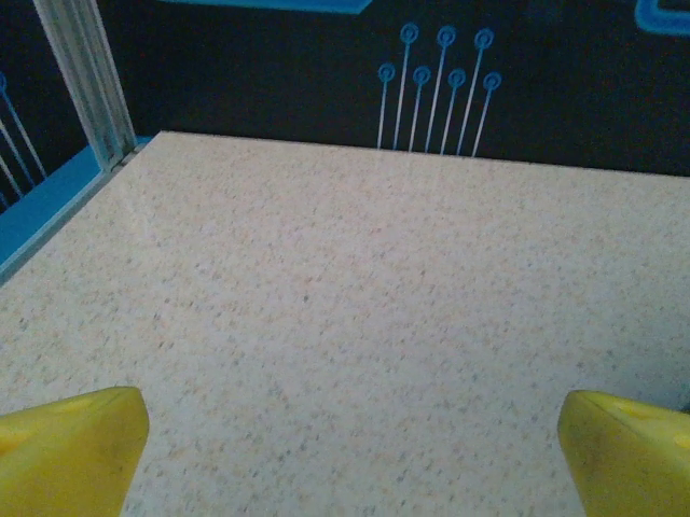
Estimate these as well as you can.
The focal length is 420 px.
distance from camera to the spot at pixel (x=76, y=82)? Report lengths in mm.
Somewhere near 444 mm.
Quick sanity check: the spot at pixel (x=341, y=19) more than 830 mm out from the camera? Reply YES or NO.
NO
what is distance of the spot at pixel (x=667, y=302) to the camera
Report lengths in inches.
12.6 in, roughly.
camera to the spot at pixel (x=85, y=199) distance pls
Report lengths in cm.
Depth: 42.5 cm.
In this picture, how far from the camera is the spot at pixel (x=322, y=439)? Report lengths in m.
It's roughly 0.227 m from the lens.
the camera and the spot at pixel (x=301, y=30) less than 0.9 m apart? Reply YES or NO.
YES
